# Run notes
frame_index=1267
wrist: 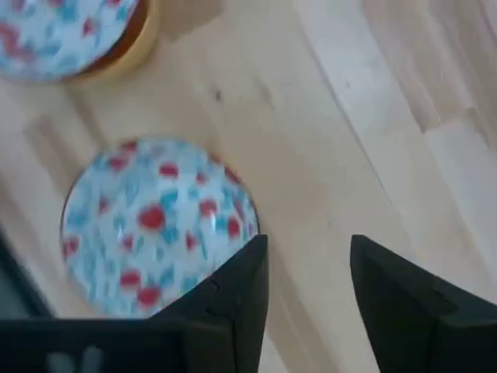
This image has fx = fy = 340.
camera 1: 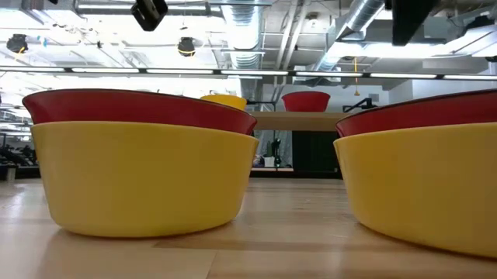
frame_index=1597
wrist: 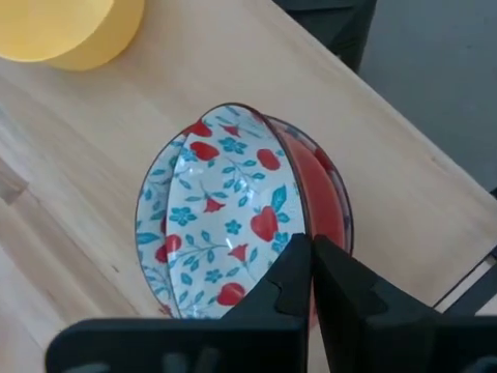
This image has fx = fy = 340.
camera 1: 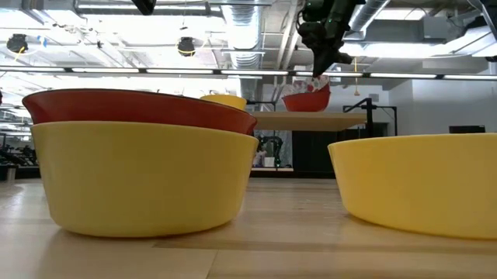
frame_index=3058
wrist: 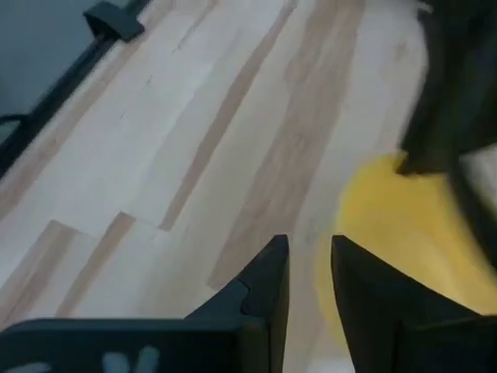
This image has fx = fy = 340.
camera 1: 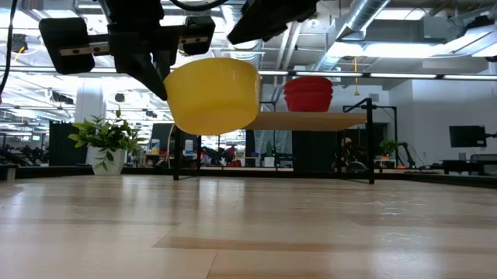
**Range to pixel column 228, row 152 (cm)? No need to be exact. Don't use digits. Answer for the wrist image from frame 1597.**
Sixteen centimetres

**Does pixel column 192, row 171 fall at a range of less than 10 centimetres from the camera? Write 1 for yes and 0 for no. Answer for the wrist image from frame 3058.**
0

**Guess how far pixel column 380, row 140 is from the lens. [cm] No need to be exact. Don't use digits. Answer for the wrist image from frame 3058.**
Thirty-one centimetres

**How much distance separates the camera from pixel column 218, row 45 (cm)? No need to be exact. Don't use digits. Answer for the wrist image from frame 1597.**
Twenty-four centimetres

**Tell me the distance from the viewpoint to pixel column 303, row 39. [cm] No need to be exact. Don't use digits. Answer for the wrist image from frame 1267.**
Twenty-four centimetres

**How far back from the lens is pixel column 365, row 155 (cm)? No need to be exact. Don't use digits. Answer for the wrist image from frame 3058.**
Thirty centimetres

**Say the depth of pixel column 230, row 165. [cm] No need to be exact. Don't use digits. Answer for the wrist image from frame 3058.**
Thirty centimetres

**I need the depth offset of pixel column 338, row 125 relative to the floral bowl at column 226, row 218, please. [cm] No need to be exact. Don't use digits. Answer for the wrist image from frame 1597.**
Five centimetres

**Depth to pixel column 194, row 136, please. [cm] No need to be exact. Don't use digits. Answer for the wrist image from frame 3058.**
Thirty-one centimetres

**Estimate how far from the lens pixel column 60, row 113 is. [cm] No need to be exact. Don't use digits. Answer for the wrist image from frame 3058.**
Thirty-one centimetres

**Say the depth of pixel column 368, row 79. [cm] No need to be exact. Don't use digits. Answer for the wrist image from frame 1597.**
One hundred fifteen centimetres

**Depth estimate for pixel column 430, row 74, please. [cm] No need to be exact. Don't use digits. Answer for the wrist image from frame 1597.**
One hundred eleven centimetres

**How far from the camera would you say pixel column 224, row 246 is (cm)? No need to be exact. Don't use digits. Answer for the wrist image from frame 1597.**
Seventeen centimetres

